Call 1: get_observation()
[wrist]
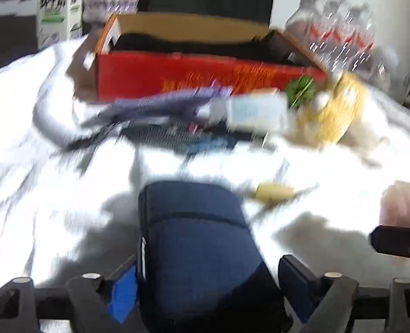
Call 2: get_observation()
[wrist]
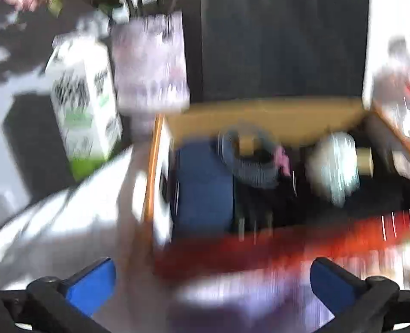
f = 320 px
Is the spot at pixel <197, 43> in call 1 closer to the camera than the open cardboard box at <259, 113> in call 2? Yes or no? no
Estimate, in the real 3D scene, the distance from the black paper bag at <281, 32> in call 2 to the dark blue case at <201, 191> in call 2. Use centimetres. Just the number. 26.1
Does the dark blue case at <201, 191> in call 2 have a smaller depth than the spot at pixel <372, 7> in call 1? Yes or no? yes
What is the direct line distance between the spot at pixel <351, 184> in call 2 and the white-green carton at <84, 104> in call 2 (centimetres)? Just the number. 37.3
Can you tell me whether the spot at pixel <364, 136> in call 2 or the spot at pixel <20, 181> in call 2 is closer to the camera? spot at pixel <364, 136> in call 2
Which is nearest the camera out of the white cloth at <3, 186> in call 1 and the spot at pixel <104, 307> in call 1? spot at pixel <104, 307> in call 1
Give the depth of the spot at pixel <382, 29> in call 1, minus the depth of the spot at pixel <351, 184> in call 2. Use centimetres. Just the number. 36.6
